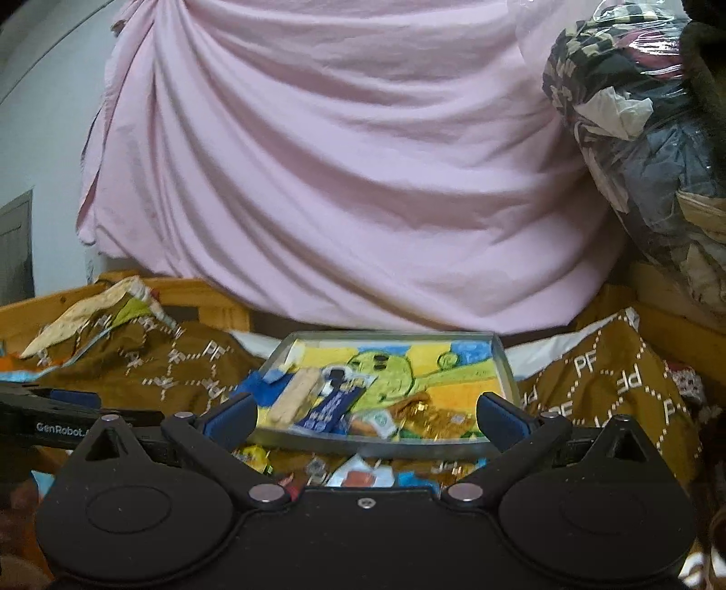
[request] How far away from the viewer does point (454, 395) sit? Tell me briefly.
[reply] Close to 43.8 cm.
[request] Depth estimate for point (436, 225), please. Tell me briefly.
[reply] I'd estimate 54.9 cm.
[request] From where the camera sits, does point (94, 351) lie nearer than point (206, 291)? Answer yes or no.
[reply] Yes.
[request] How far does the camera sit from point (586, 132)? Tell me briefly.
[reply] Roughly 35.3 cm from the viewpoint.
